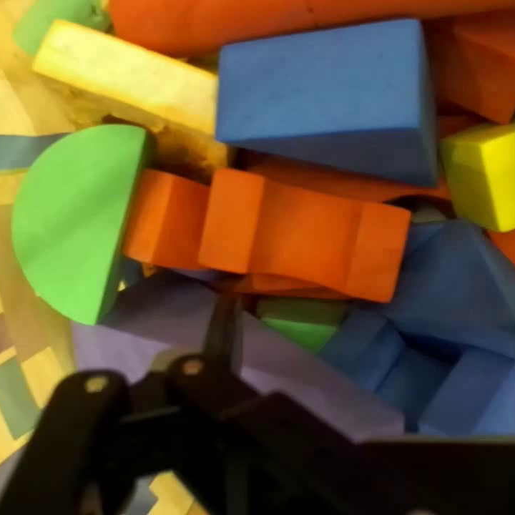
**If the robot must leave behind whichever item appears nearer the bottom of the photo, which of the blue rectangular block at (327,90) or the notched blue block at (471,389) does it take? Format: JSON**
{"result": "the blue rectangular block"}

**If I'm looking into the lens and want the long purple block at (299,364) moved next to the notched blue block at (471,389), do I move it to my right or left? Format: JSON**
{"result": "left"}

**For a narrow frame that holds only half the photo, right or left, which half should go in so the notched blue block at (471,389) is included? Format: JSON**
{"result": "right"}

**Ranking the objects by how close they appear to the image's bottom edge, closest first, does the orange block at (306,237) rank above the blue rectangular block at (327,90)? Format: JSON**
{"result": "yes"}

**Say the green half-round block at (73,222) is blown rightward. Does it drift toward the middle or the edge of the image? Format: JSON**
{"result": "the middle"}

